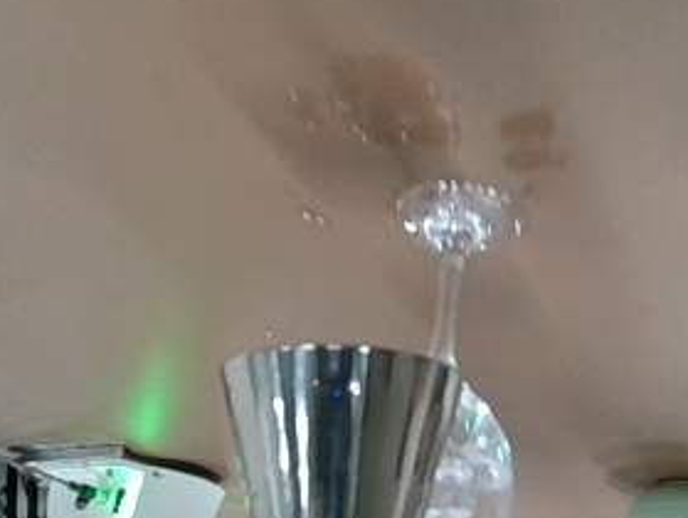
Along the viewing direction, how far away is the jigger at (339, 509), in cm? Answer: 14.0 cm
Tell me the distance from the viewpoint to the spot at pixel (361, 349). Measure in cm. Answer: 14.4 cm
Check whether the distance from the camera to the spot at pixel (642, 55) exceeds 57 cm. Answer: no
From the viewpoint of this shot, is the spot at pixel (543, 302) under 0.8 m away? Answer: yes
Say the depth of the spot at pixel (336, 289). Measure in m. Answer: 0.598 m
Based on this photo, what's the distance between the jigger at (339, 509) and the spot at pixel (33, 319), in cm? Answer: 60.9 cm
